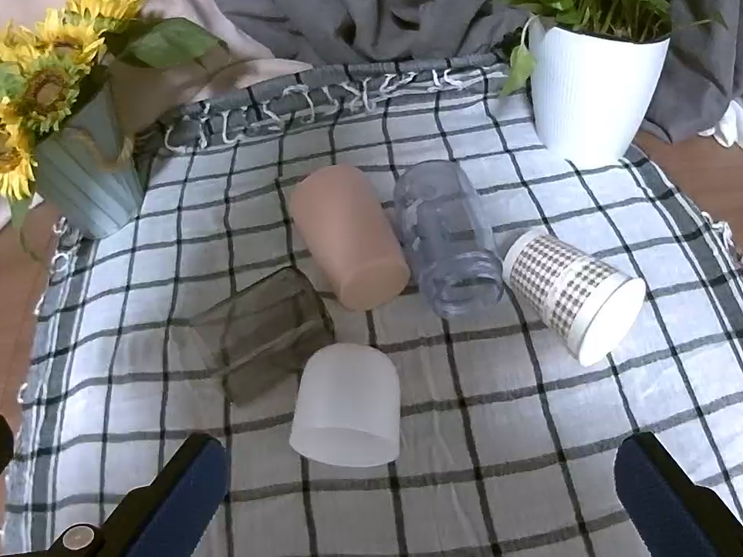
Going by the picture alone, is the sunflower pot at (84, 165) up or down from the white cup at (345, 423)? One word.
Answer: Up
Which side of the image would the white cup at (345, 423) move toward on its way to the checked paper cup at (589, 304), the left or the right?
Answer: Right
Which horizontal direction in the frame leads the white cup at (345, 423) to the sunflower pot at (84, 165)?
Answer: Left
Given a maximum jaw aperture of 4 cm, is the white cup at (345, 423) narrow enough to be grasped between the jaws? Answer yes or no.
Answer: No
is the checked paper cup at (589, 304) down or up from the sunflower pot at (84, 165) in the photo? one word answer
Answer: Down
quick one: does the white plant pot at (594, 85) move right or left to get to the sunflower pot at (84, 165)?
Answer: Left
